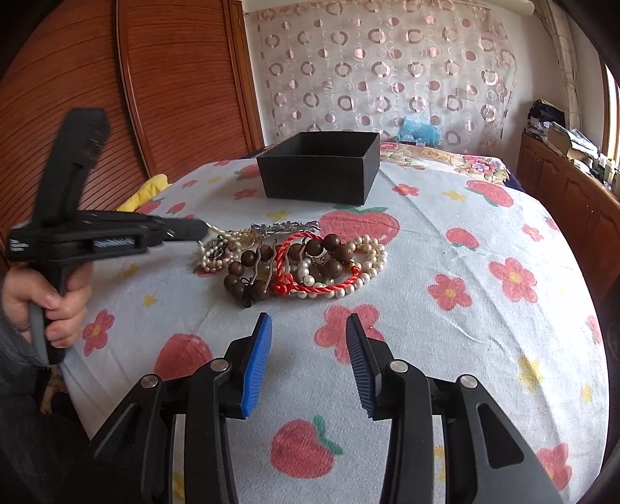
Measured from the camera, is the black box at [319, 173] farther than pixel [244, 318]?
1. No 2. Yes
2
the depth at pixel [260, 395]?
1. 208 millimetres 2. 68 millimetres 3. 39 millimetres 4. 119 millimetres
4
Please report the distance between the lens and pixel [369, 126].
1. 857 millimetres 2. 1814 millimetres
2
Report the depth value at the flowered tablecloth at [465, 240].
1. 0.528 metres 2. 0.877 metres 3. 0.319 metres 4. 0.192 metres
4
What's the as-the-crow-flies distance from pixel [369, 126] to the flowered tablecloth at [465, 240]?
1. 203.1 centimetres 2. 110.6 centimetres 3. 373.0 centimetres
1
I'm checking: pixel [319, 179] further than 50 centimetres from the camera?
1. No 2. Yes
1
